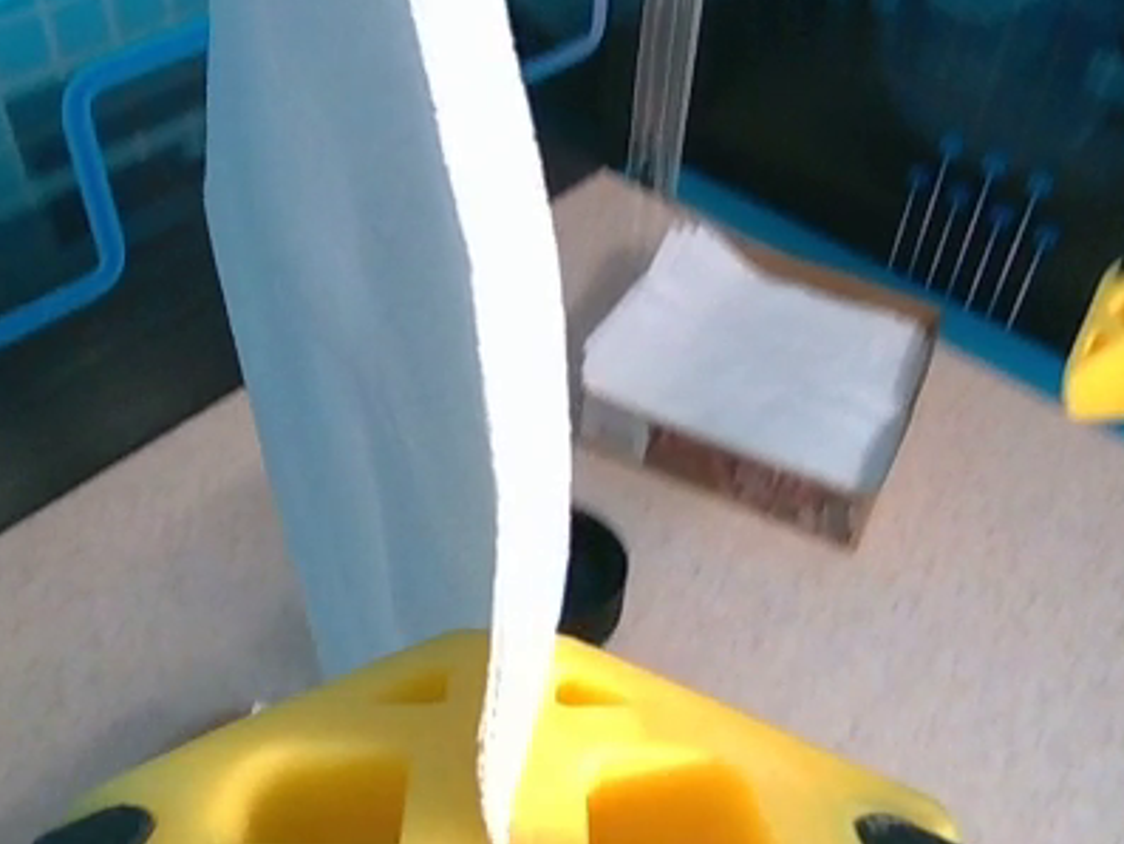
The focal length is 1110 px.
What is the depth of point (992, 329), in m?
0.91
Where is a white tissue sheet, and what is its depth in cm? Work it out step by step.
Location: (765, 366)
Opposite edges: (623, 299), (902, 424)
Size in pixels = sqrt((902 - 623)**2 + (424 - 299)**2) = 306 px
Actual size ~ 21.7 cm
Depth = focal length * actual size / size in pixels = 1110 * 21.7 / 306 = 78.7 cm
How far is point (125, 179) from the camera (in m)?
0.69
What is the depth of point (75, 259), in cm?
68.8
